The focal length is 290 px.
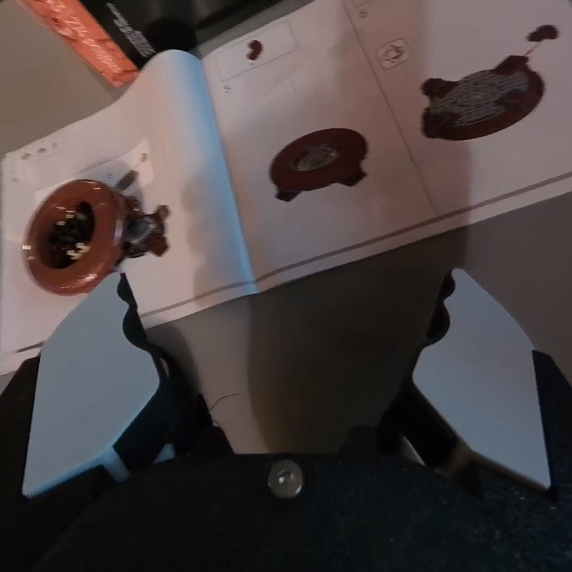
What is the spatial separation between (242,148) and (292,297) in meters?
0.101

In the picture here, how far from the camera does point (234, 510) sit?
0.155ft

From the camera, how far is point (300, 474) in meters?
0.052

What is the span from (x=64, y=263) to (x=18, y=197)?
97mm

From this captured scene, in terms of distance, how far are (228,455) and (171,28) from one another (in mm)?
257

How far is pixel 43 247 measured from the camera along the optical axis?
0.627 feet

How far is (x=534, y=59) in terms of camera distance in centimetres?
14.3

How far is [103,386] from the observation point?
7.1cm

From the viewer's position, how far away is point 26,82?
254mm

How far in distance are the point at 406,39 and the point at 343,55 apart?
0.036 meters

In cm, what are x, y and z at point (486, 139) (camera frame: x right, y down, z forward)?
(10.0, -7.4, 14.3)

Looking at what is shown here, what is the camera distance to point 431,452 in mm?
67

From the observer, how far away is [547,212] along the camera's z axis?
13.1cm

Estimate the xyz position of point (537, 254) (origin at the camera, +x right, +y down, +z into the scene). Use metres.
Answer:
(0.112, -0.014, 0.130)

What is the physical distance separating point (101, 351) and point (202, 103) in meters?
0.183

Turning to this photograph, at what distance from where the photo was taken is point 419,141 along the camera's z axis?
0.152 meters

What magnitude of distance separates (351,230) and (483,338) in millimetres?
87

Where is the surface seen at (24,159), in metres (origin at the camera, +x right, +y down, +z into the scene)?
(-0.215, -0.105, 0.236)
